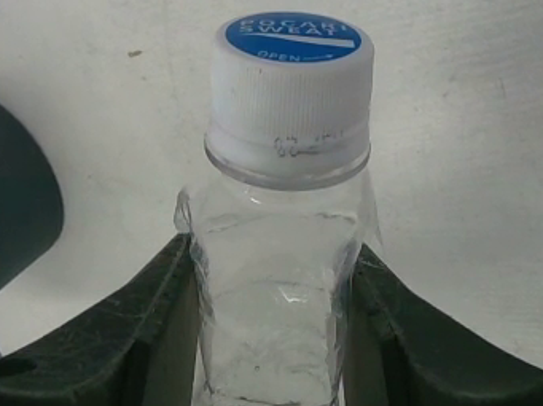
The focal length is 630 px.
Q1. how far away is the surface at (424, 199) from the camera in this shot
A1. 34.1 cm

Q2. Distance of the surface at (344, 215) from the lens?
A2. 13.1 cm

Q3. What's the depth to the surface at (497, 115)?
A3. 29.6 cm

